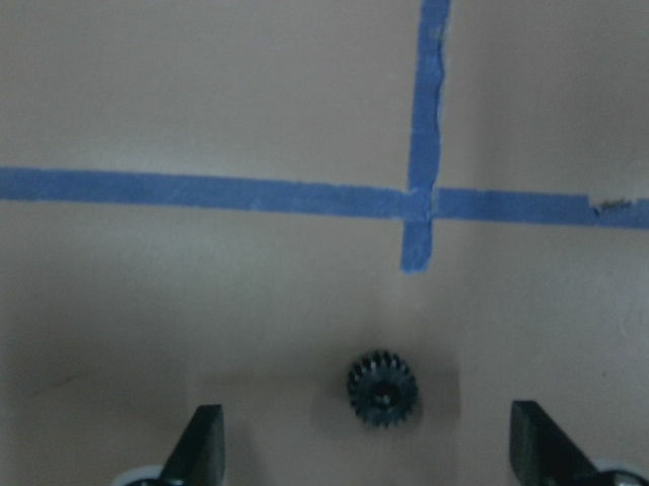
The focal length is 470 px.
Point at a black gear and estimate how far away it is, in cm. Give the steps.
Location: (381, 385)
Edges: (365, 356), (397, 421)
Apparent span = √((397 − 365)² + (421 − 356)²) = 72 px
Real span ≈ 2.3 cm
Depth = focal length × real span / apparent span = 470 × 2.3 / 72 = 15.0 cm
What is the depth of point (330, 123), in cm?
14.9
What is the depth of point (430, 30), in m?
0.147
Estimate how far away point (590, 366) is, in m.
0.158
